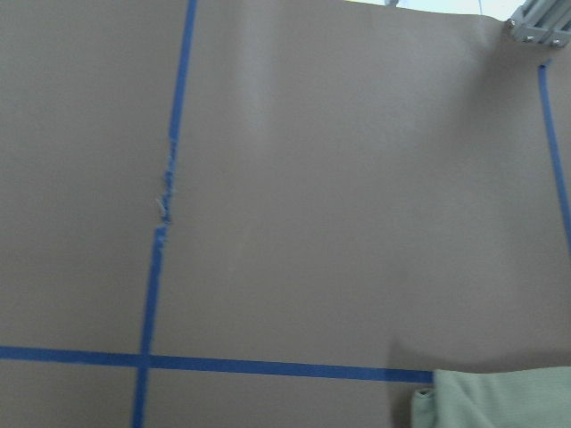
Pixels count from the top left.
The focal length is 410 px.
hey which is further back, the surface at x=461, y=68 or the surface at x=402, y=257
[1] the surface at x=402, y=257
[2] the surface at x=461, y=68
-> [2] the surface at x=461, y=68
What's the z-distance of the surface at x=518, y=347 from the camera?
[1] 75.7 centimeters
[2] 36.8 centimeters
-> [2] 36.8 centimeters
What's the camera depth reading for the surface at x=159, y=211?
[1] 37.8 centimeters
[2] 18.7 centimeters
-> [1] 37.8 centimeters
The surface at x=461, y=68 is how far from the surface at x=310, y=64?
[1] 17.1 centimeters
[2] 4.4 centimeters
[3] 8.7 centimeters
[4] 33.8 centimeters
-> [1] 17.1 centimeters
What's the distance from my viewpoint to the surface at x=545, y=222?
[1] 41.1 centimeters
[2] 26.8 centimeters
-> [1] 41.1 centimeters
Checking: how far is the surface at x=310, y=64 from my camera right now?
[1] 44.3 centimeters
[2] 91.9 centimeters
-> [1] 44.3 centimeters
